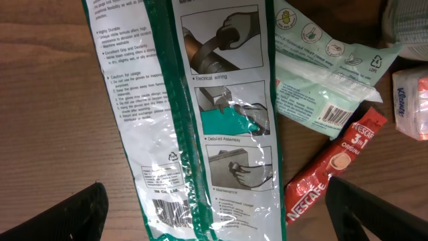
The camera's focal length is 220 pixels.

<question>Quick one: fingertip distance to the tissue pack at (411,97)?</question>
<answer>~172 mm.</answer>
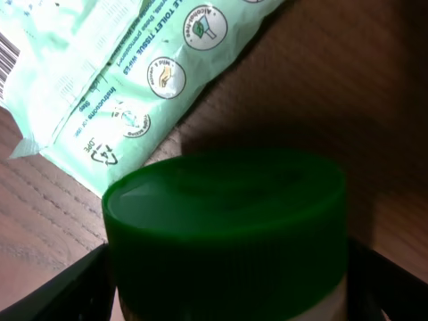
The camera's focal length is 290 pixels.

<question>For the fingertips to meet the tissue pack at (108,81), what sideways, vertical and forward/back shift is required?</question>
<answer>36 mm left / 55 mm up / 22 mm forward.</answer>
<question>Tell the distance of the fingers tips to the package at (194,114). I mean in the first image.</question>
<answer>~82 mm.</answer>
